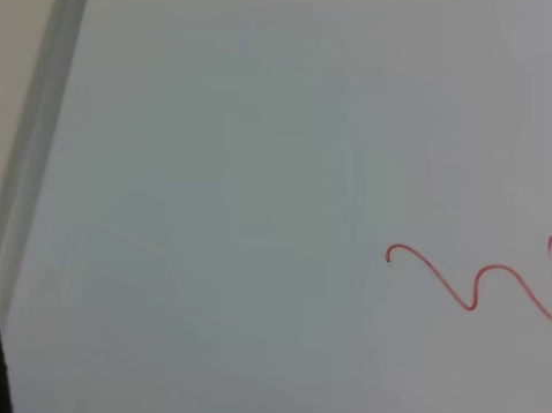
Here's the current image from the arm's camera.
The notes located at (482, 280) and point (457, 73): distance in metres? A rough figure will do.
~0.16 m
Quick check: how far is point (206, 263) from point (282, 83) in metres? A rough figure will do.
~0.14 m
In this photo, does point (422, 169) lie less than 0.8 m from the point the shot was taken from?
Yes
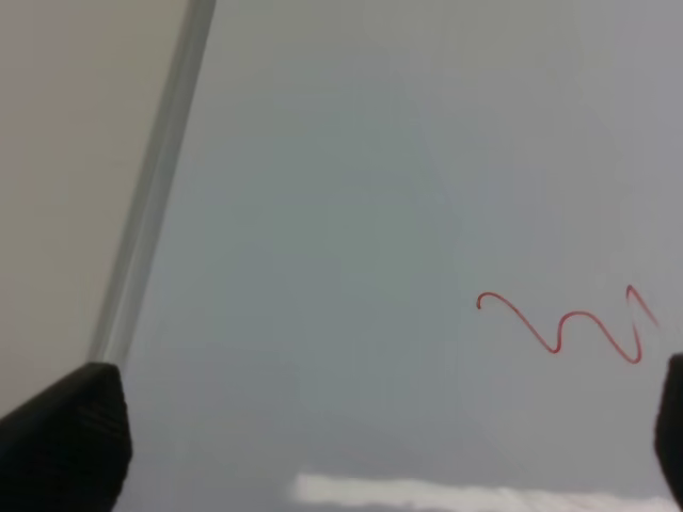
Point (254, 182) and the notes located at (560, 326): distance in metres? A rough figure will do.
~0.22 m
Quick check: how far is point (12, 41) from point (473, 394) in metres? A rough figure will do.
~0.44 m
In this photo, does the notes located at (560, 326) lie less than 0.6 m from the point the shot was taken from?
Yes
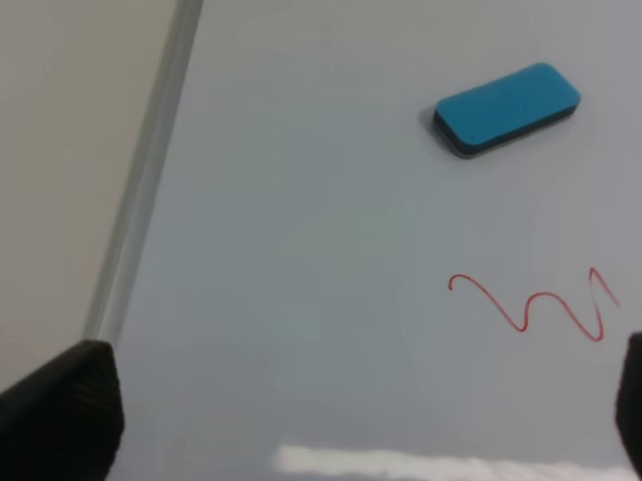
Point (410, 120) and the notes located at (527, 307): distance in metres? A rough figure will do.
~0.17 m
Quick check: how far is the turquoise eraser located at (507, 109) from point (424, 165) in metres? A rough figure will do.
~0.08 m
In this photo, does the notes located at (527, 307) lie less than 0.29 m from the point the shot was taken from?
No
